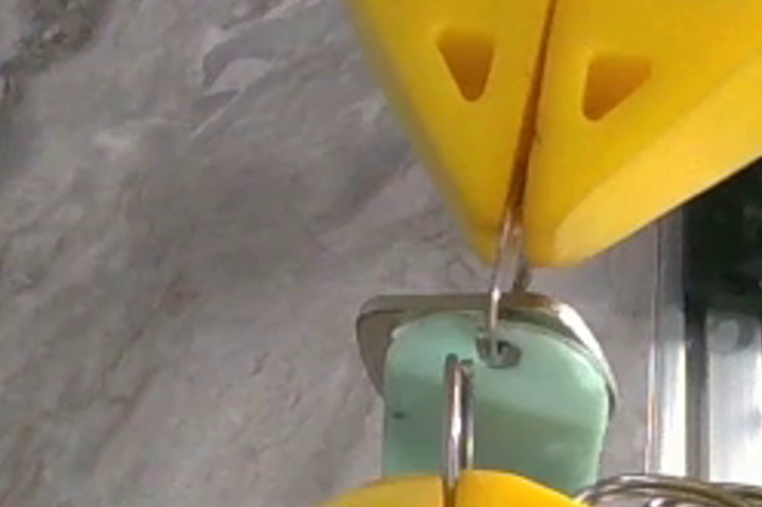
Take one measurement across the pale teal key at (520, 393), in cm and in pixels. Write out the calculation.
Real size: about 2.2 cm
Opposite edges: (379, 393), (616, 393)
Size in the image = 616 - 379 = 237 px
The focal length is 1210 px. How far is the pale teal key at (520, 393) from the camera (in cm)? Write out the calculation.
Depth = focal length * real size / size in the image = 1210 * 2.2 / 237 = 11.2 cm
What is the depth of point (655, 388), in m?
0.45
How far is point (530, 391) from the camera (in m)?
0.11
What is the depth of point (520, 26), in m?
0.10
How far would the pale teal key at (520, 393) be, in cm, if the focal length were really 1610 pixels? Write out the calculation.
Depth = focal length * real size / size in the image = 1610 * 2.2 / 237 = 14.9 cm
